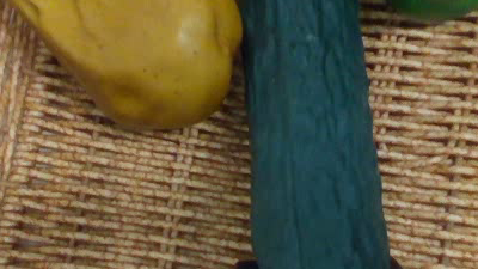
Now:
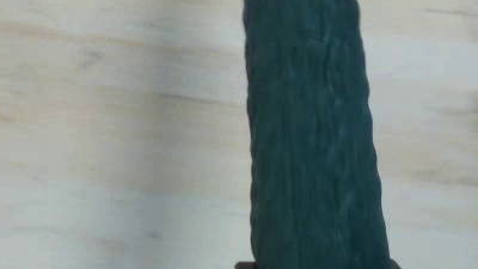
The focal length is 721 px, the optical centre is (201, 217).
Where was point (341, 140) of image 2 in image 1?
moved
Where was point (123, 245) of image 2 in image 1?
out of view
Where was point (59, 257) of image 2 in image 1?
out of view
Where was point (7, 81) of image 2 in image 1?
out of view
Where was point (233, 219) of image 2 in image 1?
out of view
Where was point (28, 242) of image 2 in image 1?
out of view
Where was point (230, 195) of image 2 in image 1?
out of view
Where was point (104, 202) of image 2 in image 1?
out of view
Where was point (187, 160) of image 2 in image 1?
out of view
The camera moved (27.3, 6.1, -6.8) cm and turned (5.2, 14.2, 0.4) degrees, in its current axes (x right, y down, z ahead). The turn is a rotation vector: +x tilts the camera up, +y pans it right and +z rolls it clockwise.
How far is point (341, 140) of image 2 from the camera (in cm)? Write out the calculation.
Match in image 1: it moved, so can't triangulate
Depth ≈ 17.1 cm
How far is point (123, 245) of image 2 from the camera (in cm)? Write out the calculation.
Match in image 1: out of view, so can't triangulate
Depth ≈ 30.6 cm
